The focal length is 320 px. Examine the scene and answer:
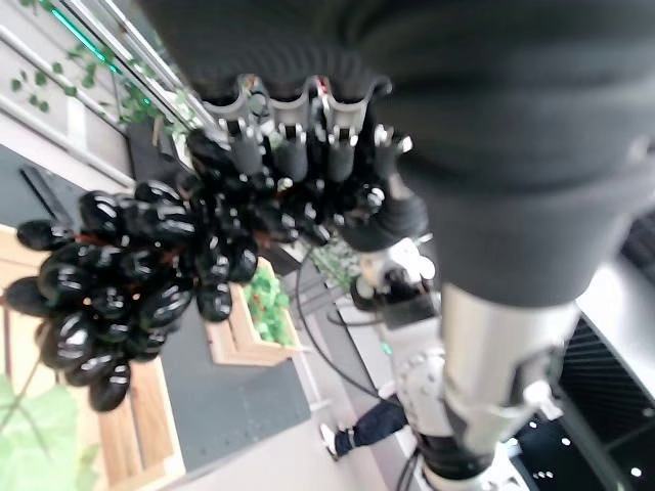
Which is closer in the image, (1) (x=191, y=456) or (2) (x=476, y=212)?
(2) (x=476, y=212)

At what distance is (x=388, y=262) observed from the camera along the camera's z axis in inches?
10.46

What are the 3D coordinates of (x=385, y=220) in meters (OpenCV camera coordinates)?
(0.033, -0.029, 0.211)

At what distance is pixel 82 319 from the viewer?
0.471 ft

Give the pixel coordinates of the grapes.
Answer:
(132,276)

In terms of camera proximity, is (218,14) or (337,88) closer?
(218,14)

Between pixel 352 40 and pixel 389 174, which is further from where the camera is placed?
pixel 389 174

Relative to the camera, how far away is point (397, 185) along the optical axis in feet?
0.602

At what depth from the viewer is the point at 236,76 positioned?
9.2 centimetres

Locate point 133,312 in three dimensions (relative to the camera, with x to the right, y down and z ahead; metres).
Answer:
(-0.095, 0.023, 0.153)

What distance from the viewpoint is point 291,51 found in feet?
0.250

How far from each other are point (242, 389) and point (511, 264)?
2.591 ft

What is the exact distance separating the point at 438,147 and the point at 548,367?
92mm

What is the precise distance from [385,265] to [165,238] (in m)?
0.167

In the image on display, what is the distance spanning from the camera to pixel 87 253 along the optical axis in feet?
0.480

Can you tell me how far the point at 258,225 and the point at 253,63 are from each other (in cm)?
9.4

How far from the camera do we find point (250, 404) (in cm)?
76.1

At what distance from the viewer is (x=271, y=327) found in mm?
954
